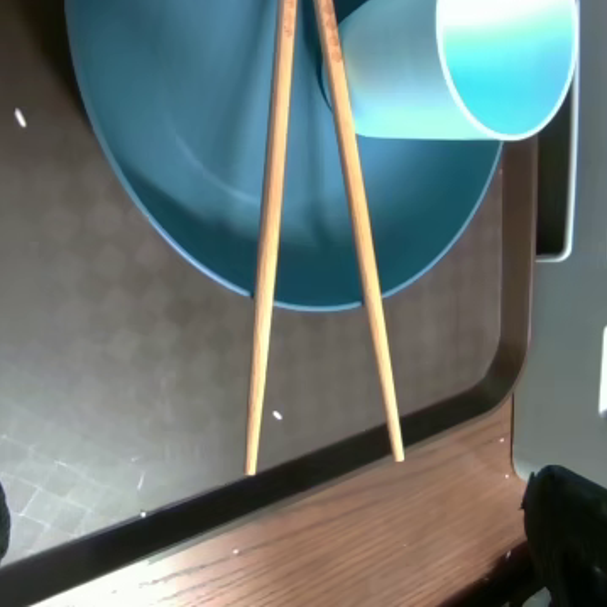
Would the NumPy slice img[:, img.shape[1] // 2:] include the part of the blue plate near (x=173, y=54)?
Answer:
No.
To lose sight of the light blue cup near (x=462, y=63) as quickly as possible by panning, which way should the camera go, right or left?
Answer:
Left.
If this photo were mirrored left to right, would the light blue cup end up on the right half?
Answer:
No.
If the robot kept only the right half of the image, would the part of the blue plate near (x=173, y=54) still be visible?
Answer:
No.
